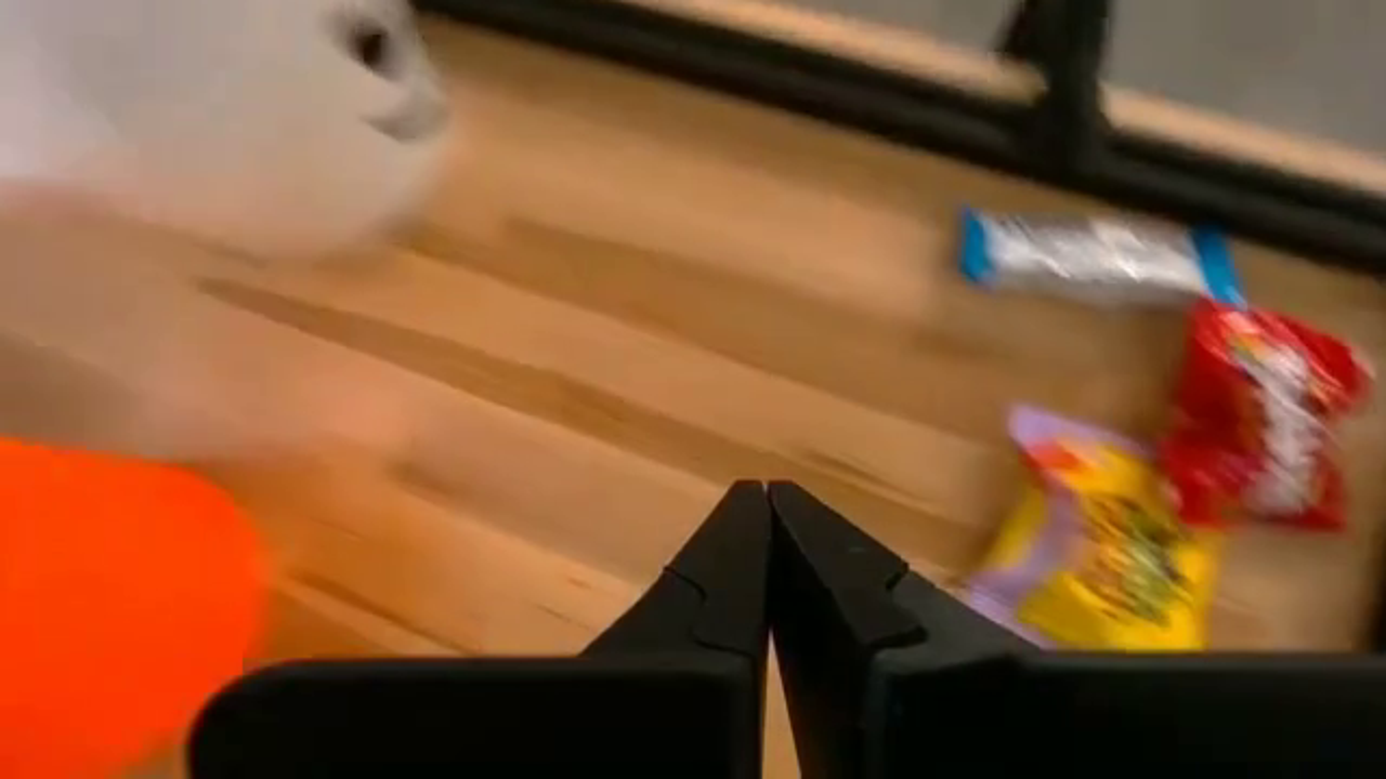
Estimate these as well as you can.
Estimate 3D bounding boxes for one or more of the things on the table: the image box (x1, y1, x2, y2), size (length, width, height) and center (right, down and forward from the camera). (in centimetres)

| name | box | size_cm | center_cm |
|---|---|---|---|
| red candy packet | [1161, 301, 1371, 530] | [6.9, 5.7, 2.1] | [18.2, 1.1, 22.1] |
| blue silver candy bar | [962, 210, 1245, 305] | [8.9, 2.7, 1.8] | [13.7, -4.4, 23.6] |

